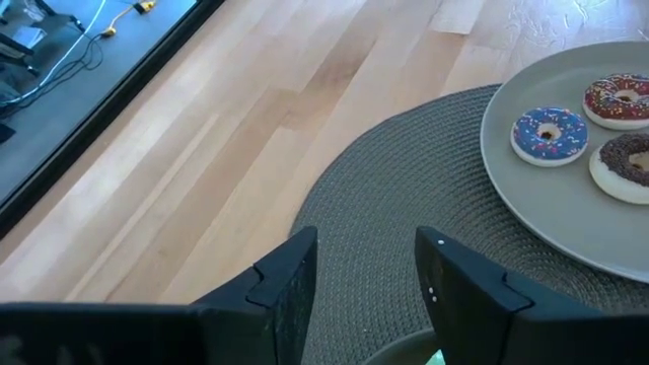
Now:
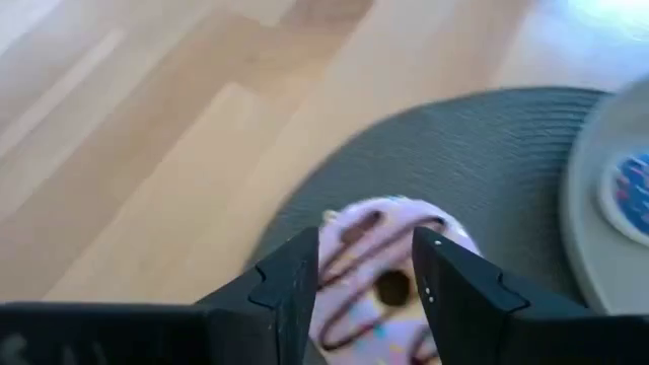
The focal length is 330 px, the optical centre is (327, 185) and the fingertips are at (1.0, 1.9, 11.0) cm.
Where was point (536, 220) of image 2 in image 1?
[470, 172]
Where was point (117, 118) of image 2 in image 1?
[218, 159]
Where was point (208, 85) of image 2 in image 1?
[266, 131]
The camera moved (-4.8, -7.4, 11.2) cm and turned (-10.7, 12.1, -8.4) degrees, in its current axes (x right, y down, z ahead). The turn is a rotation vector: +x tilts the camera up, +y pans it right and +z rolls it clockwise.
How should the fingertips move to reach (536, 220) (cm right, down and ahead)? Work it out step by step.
Same point in image 1: (470, 172)
Lens distortion: small
Corrected for the turn = (470, 172) rotated by (10.7, -12.1, 8.4) degrees = (400, 127)
Parallax in x = 400 - 536 = -136 px
Pixels from centre = 400 - 327 = 73 px
Depth = (focal length * move right - pixels from centre * move ahead) / parallax = (330 * (-4.8) - 73 * 11.2) / (-136) = (-1584 - 817.6) / (-136) = -2401.6 / (-136) = 17.7 cm
Right of the camera ≈ 11.4 cm
Down from the camera ≈ 1.9 cm
From the fingertips = (right, down, depth) - fingertips = (11.4, 1.9, 17.7) - (1.0, 1.9, 11.0) = (10.4, 0.0, 6.7) cm
Between the fingers? no
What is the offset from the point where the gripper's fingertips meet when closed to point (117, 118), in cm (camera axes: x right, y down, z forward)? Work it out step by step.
Same point in image 1: (218, 159)
Lens distortion: small
Corrected for the turn = (218, 159) rotated by (10.7, -12.1, 8.4) degrees = (138, 65)
Parallax in y = 65 - 118 = -53 px
Pixels from centre = 65 - 185 = -120 px
Depth = (focal length * move down - pixels from centre * move ahead) / parallax = (330 * (-7.4) - (-120) * 11.2) / (-53) = (-2442 - (-1344)) / (-53) = -1098 / (-53) = 20.7 cm
Right of the camera ≈ -13.3 cm
Down from the camera ≈ -4.3 cm
From the fingertips = (right, down, depth) - fingertips = (-13.3, -4.3, 20.7) - (1.0, 1.9, 11.0) = (-14.3, -6.2, 9.7) cm
Between the fingers? no
